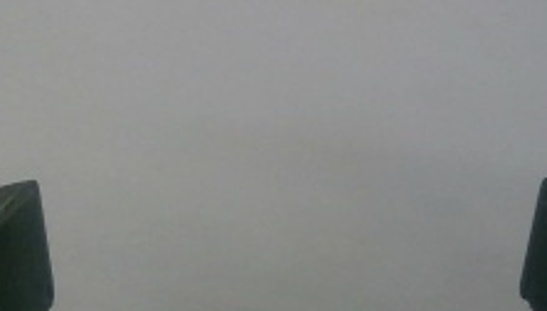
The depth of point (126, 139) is 18 centimetres.
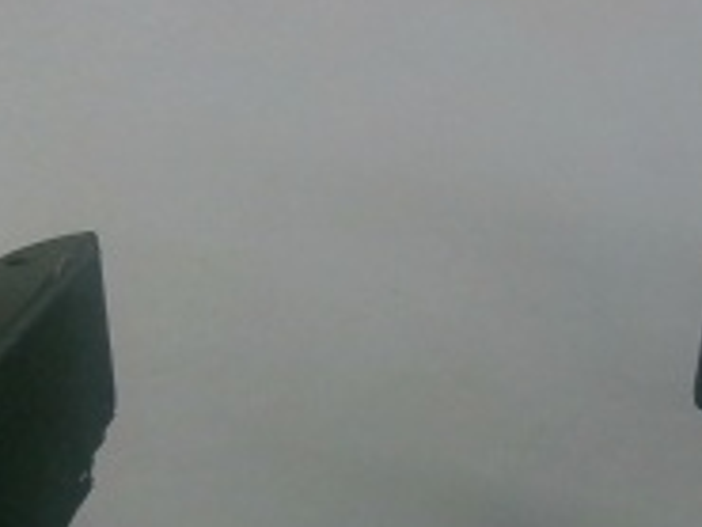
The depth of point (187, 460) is 14 centimetres.
